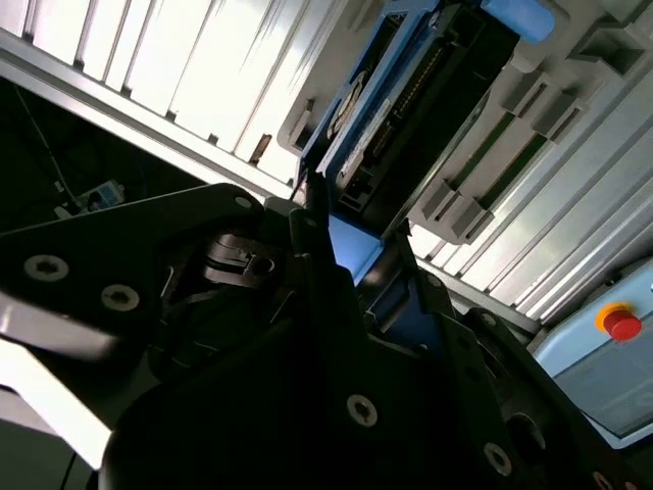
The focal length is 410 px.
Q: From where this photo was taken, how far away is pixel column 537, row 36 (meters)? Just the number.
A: 0.116
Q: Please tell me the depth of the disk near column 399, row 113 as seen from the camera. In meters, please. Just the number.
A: 0.127
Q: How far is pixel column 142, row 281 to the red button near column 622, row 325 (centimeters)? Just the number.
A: 45.2
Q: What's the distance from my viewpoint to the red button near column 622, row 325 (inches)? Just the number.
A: 15.1
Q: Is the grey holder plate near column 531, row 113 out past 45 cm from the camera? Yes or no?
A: no
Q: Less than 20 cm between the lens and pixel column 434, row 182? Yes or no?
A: no
